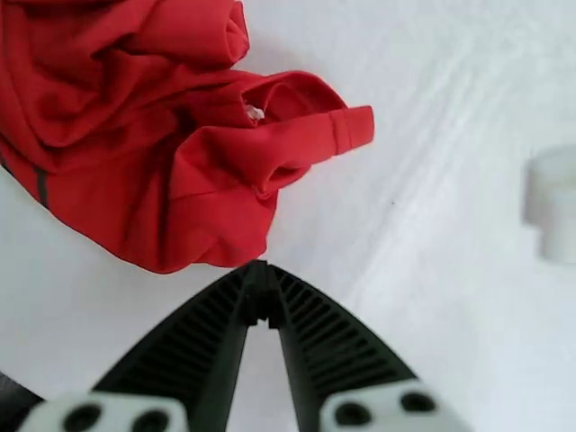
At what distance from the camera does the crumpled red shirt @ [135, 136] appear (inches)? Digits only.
7.7
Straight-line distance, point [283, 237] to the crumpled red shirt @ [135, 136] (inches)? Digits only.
3.5
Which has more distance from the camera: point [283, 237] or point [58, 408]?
point [283, 237]
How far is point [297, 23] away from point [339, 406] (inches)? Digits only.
7.2
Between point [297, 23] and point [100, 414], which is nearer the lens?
point [100, 414]
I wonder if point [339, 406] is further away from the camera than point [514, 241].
no
